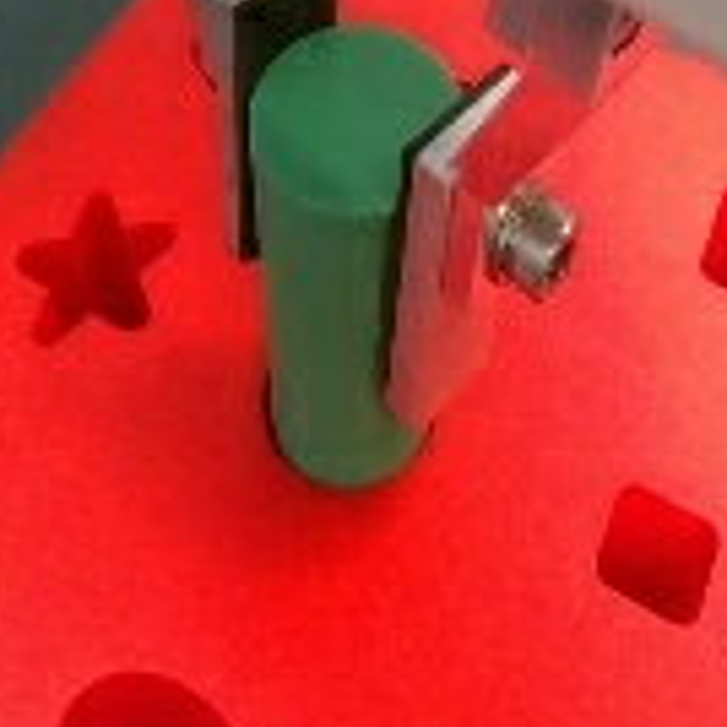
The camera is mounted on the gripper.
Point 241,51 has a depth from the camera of 132 millimetres.
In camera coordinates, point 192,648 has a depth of 147 millimetres.
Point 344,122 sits 129 millimetres from the camera.
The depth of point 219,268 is 193 millimetres.
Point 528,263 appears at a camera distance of 109 millimetres.
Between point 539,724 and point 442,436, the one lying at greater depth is point 442,436.
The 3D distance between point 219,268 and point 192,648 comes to 71 millimetres.
